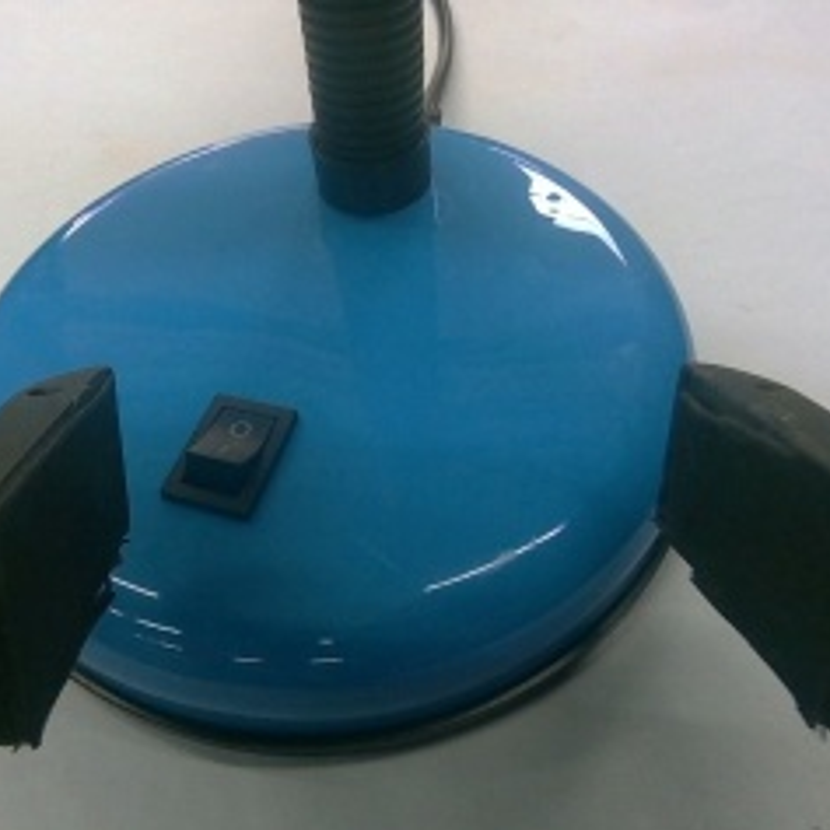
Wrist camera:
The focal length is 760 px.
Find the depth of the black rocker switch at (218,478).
Around 5in.
